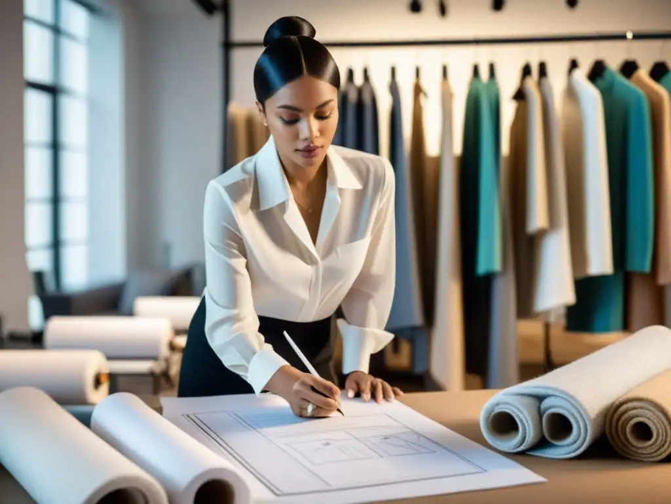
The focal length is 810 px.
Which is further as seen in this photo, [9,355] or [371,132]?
[371,132]

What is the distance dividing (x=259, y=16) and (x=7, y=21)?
1.18 meters

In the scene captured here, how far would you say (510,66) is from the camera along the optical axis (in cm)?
448

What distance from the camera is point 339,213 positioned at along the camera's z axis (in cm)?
123

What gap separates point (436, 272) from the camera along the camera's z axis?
9.86 feet

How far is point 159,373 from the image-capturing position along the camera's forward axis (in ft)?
7.29

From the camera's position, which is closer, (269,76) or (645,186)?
(269,76)

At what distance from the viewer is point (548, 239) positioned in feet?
9.32

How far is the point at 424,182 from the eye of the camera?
312 cm

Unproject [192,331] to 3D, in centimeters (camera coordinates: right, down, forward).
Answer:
(-26, 14, 146)

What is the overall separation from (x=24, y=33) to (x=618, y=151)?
264 centimetres

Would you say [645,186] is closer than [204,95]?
Yes

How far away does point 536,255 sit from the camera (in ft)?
9.58

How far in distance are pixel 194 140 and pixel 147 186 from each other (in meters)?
0.44

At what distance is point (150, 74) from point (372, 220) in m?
4.29

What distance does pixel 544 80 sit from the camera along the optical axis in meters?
2.93

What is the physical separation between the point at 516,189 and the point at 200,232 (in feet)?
8.80

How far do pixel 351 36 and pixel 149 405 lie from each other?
3705mm

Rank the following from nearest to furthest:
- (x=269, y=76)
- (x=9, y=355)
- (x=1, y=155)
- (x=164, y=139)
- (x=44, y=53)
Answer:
(x=269, y=76), (x=9, y=355), (x=1, y=155), (x=44, y=53), (x=164, y=139)

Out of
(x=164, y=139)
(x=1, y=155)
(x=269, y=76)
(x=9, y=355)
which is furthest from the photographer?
(x=164, y=139)

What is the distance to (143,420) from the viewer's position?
867 millimetres

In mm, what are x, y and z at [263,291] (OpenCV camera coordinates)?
(-113, 61, 1256)

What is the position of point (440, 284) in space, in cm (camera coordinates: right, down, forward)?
(38, 12, 295)
